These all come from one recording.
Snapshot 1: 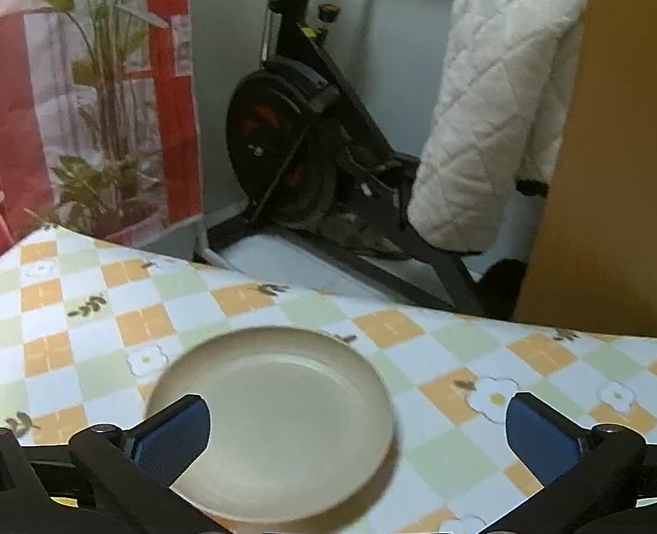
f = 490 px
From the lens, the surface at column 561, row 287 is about 60 cm away.
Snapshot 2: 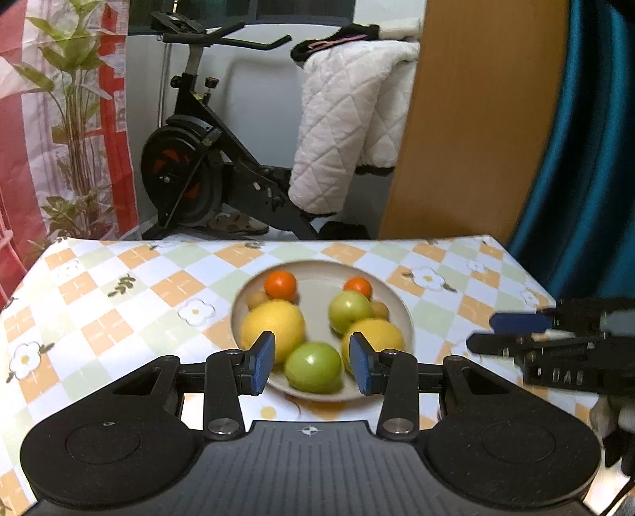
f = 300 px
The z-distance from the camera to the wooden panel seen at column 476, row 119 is 47 cm.
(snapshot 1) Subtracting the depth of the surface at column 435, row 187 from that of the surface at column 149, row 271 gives -23 cm.
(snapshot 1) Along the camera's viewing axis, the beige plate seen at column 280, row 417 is 39 cm out.
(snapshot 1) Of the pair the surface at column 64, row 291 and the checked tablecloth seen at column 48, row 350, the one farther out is the surface at column 64, row 291.
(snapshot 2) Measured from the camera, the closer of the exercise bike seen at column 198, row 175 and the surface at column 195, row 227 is the exercise bike seen at column 198, row 175.
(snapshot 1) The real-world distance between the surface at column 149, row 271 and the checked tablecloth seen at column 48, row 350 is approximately 16 cm.
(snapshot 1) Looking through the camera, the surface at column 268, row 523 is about 31 cm away.
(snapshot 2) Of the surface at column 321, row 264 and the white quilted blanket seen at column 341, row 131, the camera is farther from the white quilted blanket seen at column 341, row 131.
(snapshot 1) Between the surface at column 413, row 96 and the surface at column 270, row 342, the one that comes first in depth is the surface at column 270, row 342.
